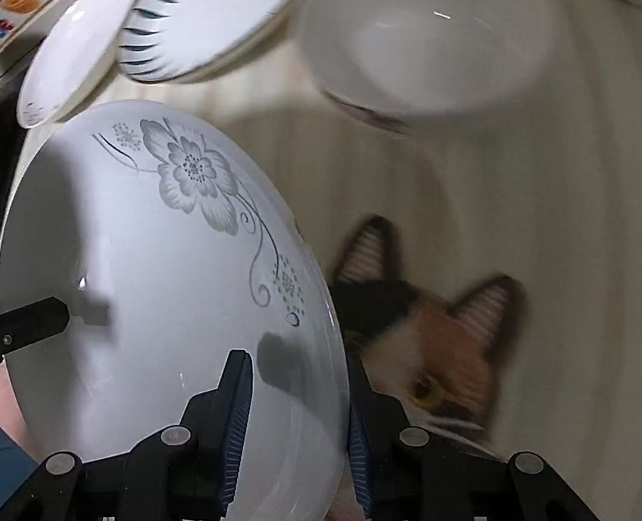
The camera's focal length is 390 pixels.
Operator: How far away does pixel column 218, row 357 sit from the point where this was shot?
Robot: 5.4 inches
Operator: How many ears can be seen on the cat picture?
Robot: There are two ears visible.
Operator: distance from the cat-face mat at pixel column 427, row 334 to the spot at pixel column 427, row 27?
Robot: 6.7 inches
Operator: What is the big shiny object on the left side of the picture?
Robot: A white dish with a grey flower design
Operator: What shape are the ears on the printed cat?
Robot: The cat's ears are triangular.
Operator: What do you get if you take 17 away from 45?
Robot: 28
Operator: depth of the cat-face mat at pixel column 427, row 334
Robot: 6.5 inches
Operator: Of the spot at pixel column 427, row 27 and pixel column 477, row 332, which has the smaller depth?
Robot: pixel column 477, row 332
